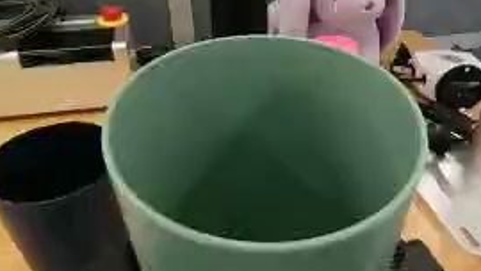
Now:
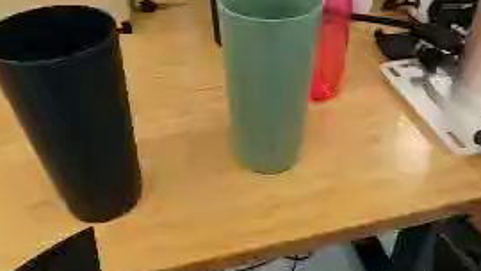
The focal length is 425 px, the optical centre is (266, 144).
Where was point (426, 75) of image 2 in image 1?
[435, 161]
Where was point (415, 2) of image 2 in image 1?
[422, 79]
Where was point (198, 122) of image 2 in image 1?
hidden
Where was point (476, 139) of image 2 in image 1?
out of view
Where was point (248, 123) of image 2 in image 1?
hidden
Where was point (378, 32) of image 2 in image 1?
hidden
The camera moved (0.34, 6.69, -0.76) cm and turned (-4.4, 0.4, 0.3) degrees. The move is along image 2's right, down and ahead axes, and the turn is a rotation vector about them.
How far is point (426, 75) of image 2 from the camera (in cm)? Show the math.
Same point in image 1: (435, 161)
Lens distortion: small
Corrected for the turn = (435, 161) rotated by (4.4, -0.4, -0.3) degrees = (432, 127)
Disparity in y = 127 - 75 = 52 px
Pixels from centre = 127 - 144 = -17 px
Depth = (focal length * move down - pixels from centre * move ahead) / disparity = (425 * 6.69 - (-17) * (-0.76)) / 52 = (2843.25 - 12.92) / 52 = 2830.33 / 52 = 54.4 cm
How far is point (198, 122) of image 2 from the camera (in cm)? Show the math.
Same point in image 1: hidden, so can't triangulate
Depth by eye ~ 48.9 cm
